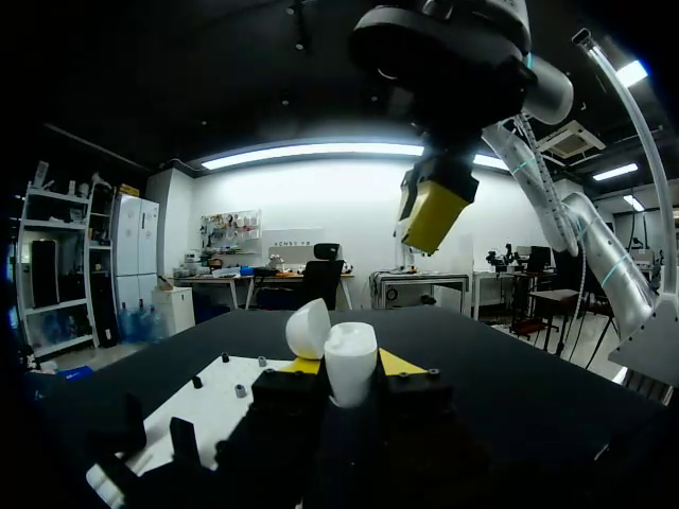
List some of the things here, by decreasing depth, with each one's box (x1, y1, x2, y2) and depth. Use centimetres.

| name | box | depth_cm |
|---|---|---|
| white desk | [472, 271, 512, 321] | 263.1 |
| white desk | [370, 273, 469, 313] | 224.1 |
| black office chair | [299, 260, 344, 310] | 204.5 |
| white cabinet | [153, 287, 195, 336] | 193.9 |

